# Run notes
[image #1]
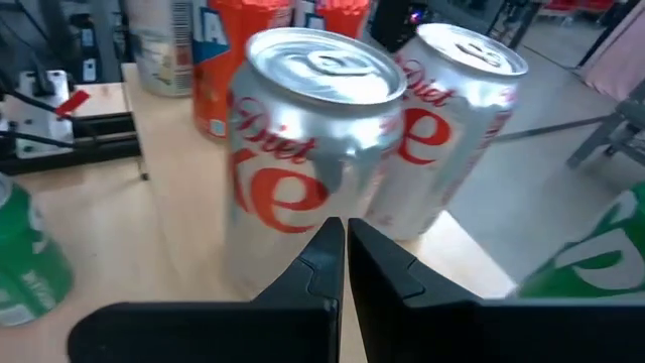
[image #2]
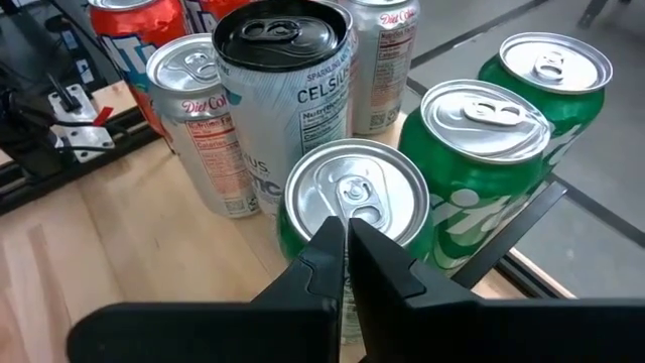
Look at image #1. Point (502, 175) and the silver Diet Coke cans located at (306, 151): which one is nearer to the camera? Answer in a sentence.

The nearer one is the silver Diet Coke cans located at (306, 151).

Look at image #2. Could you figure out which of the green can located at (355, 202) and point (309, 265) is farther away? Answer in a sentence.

My answer is the green can located at (355, 202).

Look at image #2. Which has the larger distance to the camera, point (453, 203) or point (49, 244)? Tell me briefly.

Point (49, 244), I'd say.

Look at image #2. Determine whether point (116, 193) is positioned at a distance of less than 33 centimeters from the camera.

Nope

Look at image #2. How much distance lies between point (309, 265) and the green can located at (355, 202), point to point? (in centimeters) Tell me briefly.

Around 5.3 centimeters, point to point.

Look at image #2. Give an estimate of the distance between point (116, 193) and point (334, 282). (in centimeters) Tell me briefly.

About 48.0 centimeters apart.

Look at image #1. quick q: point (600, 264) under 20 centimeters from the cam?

Yep

